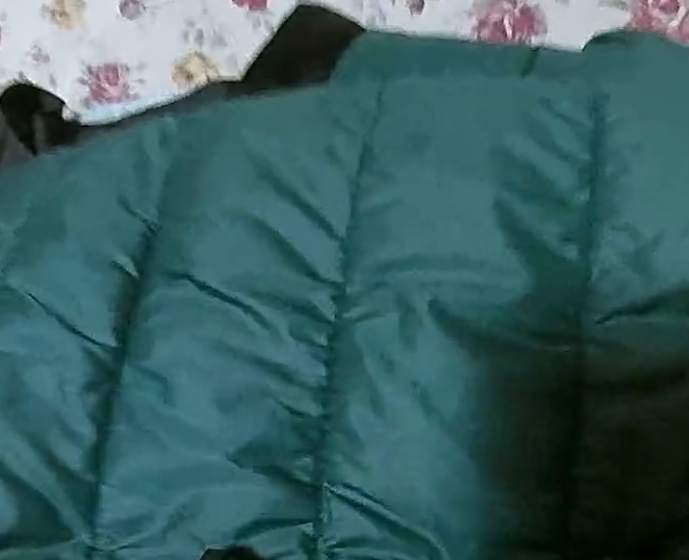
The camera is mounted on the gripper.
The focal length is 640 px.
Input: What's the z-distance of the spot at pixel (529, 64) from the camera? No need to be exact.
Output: 0.19 m.
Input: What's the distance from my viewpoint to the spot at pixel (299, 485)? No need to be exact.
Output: 0.11 m.
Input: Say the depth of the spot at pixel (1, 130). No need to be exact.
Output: 0.26 m.
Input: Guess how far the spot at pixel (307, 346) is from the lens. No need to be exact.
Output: 0.12 m.
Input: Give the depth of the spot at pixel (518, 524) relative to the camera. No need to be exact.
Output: 0.10 m.
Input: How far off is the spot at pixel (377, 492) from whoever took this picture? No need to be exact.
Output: 0.10 m.
